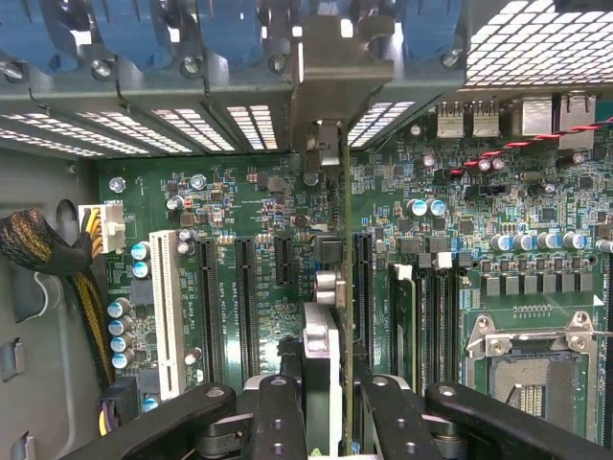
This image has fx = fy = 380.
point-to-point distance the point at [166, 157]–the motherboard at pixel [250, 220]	0.054m.
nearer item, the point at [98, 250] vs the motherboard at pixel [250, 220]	The point at [98, 250].
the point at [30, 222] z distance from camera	0.131m.
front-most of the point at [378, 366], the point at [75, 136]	The point at [75, 136].
